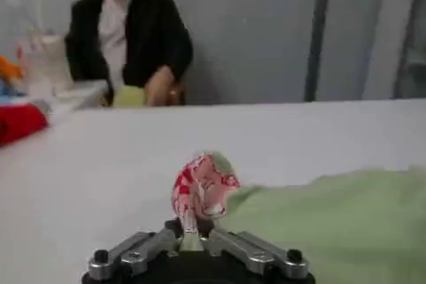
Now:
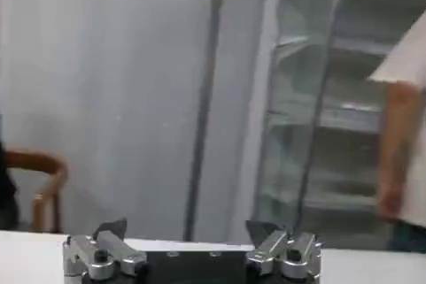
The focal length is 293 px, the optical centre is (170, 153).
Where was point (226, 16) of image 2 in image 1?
out of view
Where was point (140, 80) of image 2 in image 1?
out of view
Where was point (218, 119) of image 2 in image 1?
out of view
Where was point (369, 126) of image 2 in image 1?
out of view
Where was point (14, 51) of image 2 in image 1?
out of view
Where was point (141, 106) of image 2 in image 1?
out of view
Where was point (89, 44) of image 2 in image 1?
out of view
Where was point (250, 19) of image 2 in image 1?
out of view
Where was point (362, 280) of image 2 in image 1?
out of view
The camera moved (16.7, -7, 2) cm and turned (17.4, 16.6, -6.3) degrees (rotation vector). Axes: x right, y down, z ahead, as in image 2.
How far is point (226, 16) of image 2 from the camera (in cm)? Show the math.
Match in image 1: out of view, so can't triangulate
Estimated depth ≈ 175.7 cm
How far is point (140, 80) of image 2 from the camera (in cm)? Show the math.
Match in image 1: out of view, so can't triangulate
Estimated depth ≈ 176.3 cm
